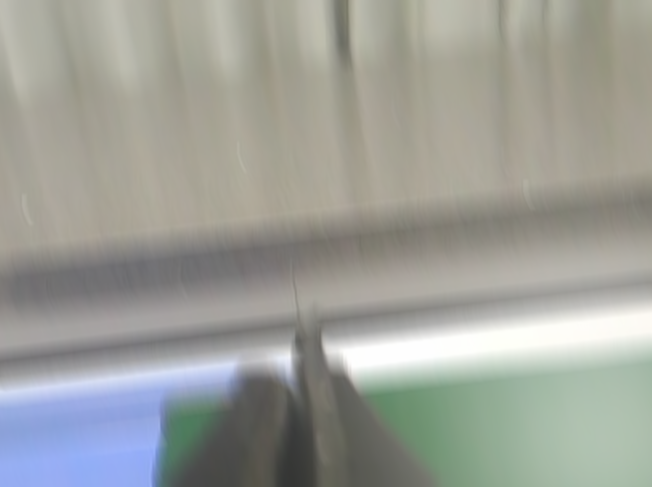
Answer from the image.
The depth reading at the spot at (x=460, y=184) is 0.628 m.
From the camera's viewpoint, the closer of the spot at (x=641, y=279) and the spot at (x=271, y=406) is the spot at (x=271, y=406).
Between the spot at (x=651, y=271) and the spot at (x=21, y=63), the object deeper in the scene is the spot at (x=21, y=63).
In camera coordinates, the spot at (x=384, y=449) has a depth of 0.088 m.
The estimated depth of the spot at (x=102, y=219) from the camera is 0.634 m.
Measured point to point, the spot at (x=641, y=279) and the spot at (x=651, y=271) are 0.009 m apart.
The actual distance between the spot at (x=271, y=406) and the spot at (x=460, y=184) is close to 0.543 m.
